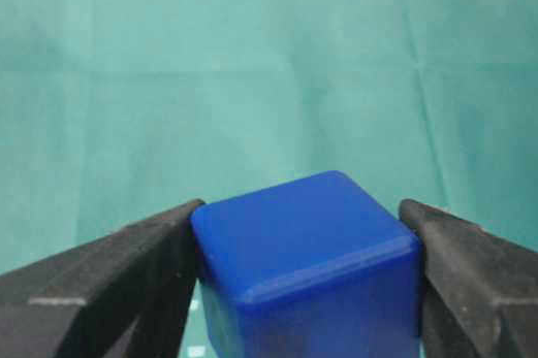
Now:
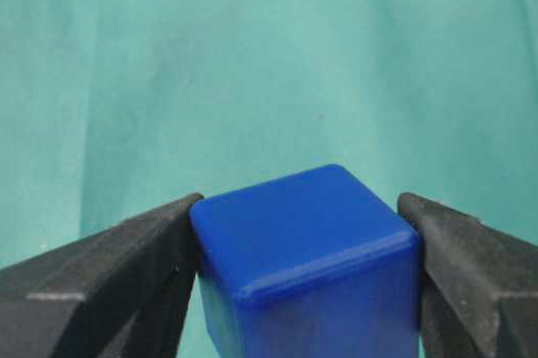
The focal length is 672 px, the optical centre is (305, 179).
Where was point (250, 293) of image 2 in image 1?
moved
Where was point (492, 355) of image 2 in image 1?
on the gripper
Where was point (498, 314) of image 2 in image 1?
on the gripper
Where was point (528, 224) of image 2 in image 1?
hidden
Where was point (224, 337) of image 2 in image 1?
moved
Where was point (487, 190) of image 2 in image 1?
hidden
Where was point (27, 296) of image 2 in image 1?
on the gripper
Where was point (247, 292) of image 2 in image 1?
moved
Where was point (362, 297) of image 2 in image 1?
moved
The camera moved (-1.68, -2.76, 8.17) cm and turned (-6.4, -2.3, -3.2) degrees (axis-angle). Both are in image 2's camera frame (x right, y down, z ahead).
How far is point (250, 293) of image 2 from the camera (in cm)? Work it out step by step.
Match in image 1: it moved, so can't triangulate
Depth by eye ≈ 11.4 cm
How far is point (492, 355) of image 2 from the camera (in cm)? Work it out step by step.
Match in image 1: it moves with the camera, so can't triangulate
Depth by eye ≈ 9.6 cm
